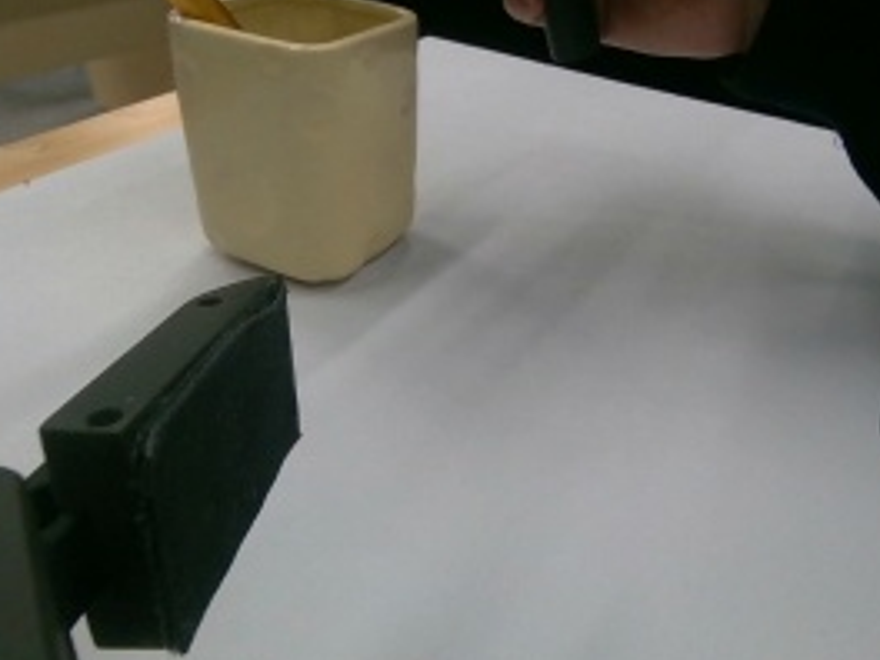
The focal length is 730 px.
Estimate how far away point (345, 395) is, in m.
0.28
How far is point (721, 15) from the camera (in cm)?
29.8
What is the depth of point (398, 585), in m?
0.22
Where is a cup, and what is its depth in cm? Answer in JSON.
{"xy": [298, 85], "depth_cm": 27.5}
